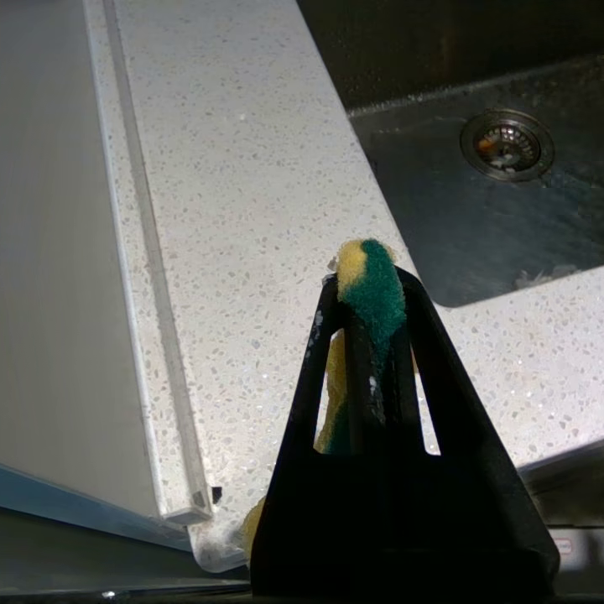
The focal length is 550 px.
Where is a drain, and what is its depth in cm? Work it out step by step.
Position in the image: (507, 145)
Edges: (460, 145), (553, 145)
Size in pixels = 553 − 460 = 93 px
True size ≈ 12.0 cm
Distance = focal length × true size / size in pixels = 550 × 12.0 / 93 = 71.0 cm
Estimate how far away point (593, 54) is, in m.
0.75
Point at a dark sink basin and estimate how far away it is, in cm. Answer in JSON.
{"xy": [492, 86], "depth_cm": 73.2}
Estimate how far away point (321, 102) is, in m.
0.42
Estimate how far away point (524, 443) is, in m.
0.30
